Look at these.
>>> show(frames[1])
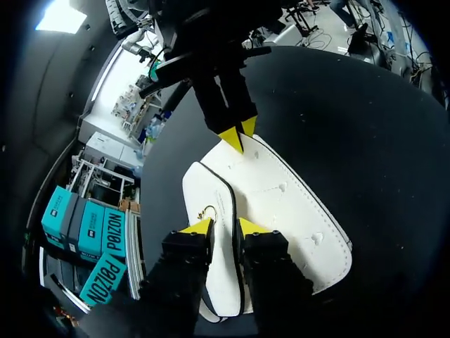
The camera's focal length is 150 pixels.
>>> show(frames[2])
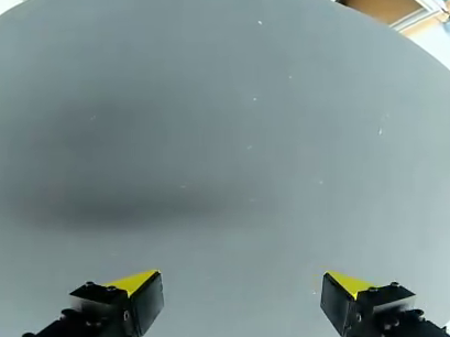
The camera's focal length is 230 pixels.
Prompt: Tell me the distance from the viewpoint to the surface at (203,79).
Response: About 0.2 metres from the camera.

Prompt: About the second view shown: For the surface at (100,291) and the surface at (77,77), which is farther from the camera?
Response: My answer is the surface at (77,77).

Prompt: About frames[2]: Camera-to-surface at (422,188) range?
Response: Roughly 0.3 metres from the viewpoint.

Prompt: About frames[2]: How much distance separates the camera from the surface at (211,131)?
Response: 0.2 metres from the camera.

